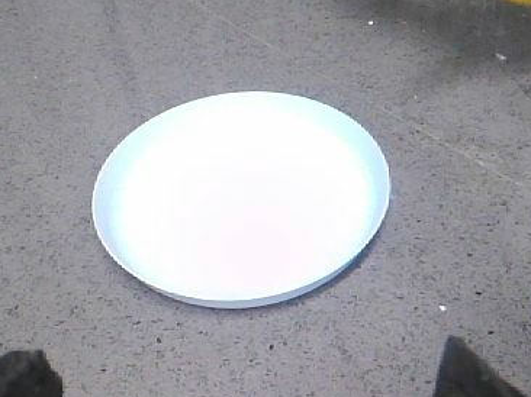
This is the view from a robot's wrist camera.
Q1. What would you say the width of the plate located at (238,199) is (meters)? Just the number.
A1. 0.180

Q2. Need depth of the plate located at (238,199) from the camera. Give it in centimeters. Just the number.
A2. 45.2

